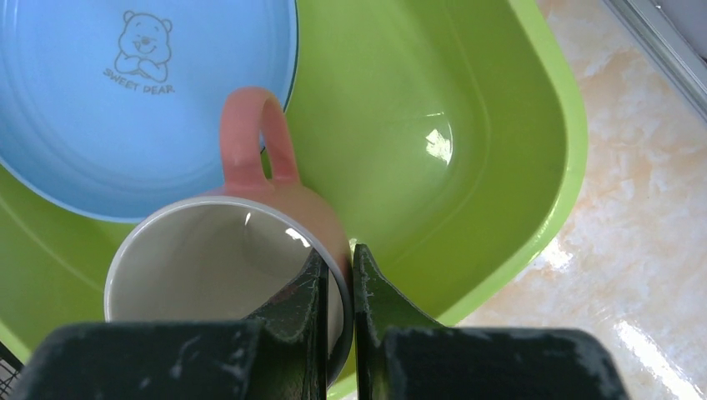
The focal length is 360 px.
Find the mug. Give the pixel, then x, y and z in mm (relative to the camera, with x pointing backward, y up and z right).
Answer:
[243, 276], at (-176, -36, -54)

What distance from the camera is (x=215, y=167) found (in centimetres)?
21.9

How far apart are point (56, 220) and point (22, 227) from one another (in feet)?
0.058

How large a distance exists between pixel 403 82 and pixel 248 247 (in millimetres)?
129

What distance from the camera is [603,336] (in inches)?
9.20

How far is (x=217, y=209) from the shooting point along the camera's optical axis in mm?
150

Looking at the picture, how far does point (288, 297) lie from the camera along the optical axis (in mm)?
90

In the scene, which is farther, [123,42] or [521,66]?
[123,42]

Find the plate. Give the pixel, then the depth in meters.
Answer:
(100, 109), 0.220 meters

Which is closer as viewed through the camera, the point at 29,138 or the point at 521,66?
the point at 521,66

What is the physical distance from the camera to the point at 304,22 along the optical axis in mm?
213

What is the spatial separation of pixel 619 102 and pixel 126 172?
300 mm

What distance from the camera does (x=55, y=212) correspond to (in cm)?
22.0

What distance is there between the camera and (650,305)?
0.228 metres

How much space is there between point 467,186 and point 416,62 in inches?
3.08

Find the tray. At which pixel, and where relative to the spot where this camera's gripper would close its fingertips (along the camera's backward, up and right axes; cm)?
[467,150], offset (-6.5, 5.1, 7.1)

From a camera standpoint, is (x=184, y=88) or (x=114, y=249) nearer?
(x=184, y=88)

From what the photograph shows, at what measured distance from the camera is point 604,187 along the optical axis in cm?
21.8

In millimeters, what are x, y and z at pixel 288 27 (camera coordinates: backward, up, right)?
(-183, 89, -33)

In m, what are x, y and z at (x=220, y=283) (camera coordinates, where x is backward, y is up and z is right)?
(-0.165, -0.037, -0.061)
